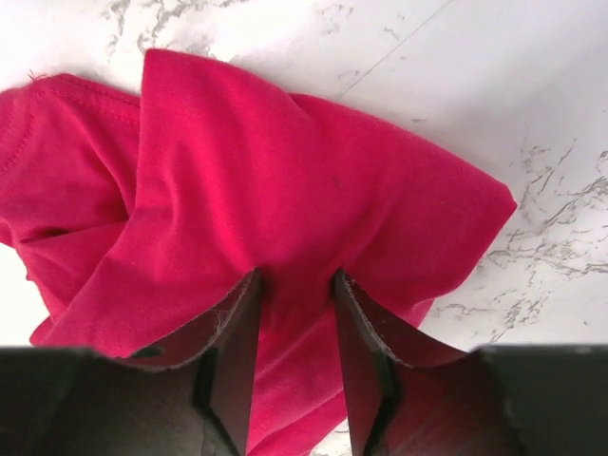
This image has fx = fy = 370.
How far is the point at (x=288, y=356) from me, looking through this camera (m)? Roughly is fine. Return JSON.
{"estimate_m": 0.15}
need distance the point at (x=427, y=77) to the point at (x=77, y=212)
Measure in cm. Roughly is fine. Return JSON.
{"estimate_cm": 16}
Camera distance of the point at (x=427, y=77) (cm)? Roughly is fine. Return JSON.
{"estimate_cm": 15}
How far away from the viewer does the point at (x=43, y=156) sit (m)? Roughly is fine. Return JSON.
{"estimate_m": 0.17}
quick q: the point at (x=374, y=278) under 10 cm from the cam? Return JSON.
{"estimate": false}
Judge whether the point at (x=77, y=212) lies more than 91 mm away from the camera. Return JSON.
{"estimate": true}
